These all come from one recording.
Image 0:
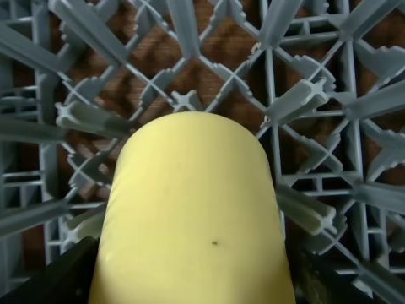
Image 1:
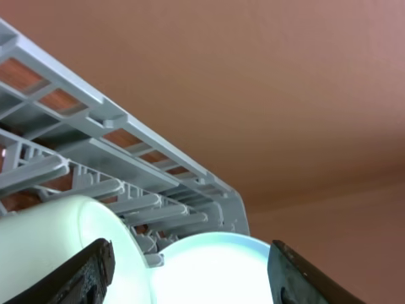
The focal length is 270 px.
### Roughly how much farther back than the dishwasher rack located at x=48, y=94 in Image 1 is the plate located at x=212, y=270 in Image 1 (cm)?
8.8

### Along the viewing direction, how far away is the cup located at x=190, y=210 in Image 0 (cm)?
7.4

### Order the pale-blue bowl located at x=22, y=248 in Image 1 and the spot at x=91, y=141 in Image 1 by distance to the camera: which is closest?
pale-blue bowl located at x=22, y=248 in Image 1

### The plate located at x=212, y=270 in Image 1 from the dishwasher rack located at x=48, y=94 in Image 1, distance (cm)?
21.3

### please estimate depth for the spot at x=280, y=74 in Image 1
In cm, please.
31.5

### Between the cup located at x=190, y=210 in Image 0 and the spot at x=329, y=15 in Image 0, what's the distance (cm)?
16.9

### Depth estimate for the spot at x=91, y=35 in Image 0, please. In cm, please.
16.9

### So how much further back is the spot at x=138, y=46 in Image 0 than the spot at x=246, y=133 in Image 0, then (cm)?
9.9

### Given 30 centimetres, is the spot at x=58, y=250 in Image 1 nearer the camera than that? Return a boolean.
true

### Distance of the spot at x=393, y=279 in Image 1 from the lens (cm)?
56.6

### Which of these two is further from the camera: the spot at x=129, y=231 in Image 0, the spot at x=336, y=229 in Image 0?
spot at x=336, y=229 in Image 0

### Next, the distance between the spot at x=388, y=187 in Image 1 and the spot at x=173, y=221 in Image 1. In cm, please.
51.6

